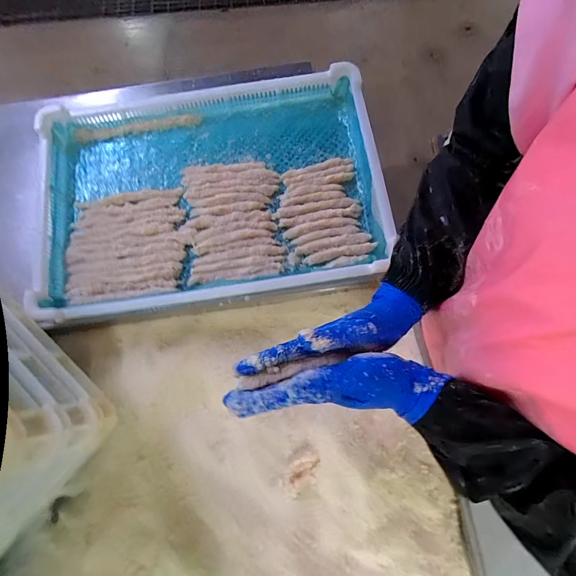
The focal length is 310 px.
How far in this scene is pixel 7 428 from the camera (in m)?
0.322

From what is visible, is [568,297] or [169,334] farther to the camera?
[169,334]

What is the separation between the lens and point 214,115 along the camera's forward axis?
614mm

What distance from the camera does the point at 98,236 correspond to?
554 millimetres

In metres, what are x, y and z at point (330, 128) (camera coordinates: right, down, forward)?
(0.080, -0.302, 0.592)

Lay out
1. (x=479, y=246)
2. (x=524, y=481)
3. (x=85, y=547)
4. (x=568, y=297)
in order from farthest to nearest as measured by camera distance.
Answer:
(x=85, y=547)
(x=479, y=246)
(x=524, y=481)
(x=568, y=297)

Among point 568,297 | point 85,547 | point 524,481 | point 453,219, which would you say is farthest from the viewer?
point 85,547

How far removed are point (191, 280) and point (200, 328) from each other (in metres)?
0.088

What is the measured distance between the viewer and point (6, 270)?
2.172 feet

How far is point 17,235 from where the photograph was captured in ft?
2.206

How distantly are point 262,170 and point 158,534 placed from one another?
2.042 ft

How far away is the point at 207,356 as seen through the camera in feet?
1.751

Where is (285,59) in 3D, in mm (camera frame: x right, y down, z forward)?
(-17, -1567, 2146)

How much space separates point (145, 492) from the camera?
1.680ft

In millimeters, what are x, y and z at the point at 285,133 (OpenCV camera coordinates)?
(-5, -294, 597)

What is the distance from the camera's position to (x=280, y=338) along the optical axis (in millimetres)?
566

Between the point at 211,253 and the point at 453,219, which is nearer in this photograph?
the point at 453,219

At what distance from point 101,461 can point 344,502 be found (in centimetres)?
40.4

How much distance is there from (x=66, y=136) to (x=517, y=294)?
0.742 meters

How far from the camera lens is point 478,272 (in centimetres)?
28.3

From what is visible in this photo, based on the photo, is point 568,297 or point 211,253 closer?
point 568,297

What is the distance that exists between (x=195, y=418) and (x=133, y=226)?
13.80 inches

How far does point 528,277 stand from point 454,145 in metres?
0.188
